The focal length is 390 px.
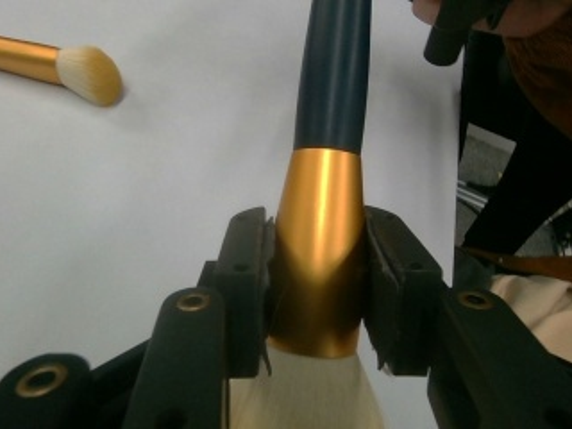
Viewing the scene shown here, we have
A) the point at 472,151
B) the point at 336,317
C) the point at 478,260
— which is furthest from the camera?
the point at 472,151

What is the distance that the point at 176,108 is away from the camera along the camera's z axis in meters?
0.246

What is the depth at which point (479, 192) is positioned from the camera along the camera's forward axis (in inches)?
52.79

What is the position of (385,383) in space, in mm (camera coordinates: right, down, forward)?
(46, 78, 180)

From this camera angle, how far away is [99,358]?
0.152 meters

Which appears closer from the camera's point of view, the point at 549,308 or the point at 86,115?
the point at 86,115

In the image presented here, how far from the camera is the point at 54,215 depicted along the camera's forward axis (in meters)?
0.181

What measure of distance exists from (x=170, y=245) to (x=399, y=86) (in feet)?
0.821

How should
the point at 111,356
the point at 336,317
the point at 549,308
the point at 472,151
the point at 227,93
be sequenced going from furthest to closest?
the point at 472,151 → the point at 549,308 → the point at 227,93 → the point at 111,356 → the point at 336,317

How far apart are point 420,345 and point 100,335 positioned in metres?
0.136

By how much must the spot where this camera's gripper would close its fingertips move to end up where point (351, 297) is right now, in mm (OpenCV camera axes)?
(6, 9, -36)

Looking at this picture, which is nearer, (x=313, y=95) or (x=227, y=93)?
(x=313, y=95)

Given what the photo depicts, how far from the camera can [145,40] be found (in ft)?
0.911

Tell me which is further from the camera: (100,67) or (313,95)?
(100,67)

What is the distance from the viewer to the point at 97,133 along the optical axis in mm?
217

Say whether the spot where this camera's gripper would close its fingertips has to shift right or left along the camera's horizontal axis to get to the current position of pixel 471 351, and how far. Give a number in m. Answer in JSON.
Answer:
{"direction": "right", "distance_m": 0.020}

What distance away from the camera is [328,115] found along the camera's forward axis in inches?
3.03

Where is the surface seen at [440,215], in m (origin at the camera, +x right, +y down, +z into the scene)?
(0.102, 0.001, 0.260)

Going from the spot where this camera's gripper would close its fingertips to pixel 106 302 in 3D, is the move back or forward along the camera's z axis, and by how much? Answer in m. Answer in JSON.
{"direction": "forward", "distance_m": 0.051}

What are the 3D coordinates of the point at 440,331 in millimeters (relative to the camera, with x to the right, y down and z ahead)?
(25, 19, 64)

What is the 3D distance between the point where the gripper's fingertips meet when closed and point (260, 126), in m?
0.162

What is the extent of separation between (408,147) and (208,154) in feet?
0.498

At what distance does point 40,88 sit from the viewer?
223mm

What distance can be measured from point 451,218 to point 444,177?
38 mm

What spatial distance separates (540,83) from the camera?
299 millimetres

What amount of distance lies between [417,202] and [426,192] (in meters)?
0.015
